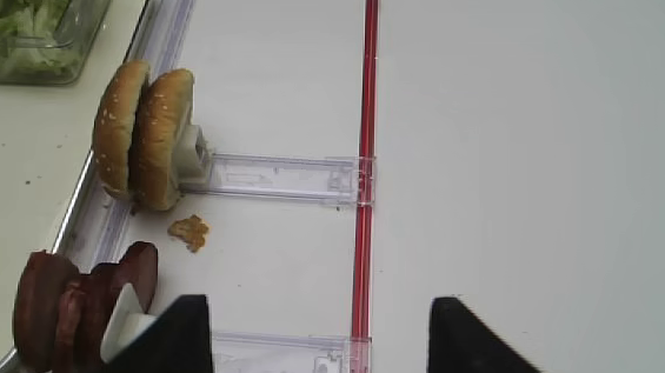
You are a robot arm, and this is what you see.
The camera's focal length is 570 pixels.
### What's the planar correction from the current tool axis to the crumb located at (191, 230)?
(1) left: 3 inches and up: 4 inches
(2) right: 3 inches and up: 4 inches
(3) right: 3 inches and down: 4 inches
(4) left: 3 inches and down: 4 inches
4

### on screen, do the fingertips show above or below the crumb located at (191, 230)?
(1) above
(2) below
2

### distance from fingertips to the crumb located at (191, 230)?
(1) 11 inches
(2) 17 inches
1

